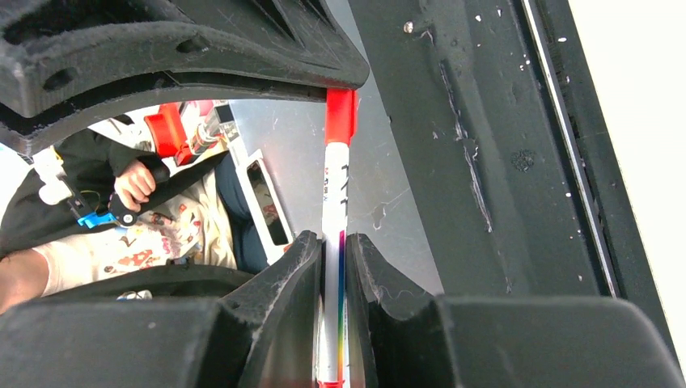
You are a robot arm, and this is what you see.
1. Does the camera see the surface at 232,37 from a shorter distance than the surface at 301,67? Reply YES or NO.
YES
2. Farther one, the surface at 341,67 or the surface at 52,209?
The surface at 52,209
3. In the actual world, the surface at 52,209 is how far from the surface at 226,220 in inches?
About 15.7 inches
